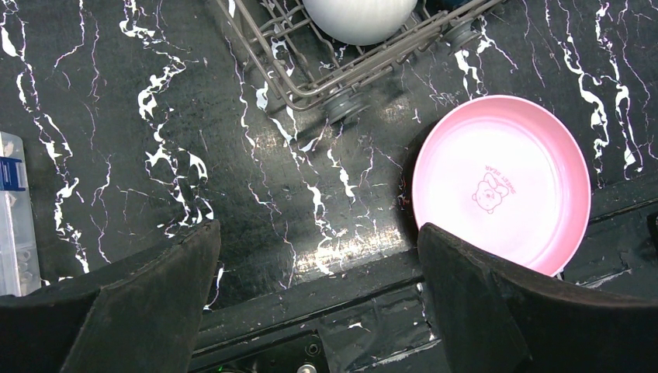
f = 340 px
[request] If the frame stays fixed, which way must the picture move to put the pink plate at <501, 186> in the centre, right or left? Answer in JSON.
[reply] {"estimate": "left"}
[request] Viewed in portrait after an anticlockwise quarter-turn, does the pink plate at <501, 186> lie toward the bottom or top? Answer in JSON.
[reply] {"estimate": "top"}
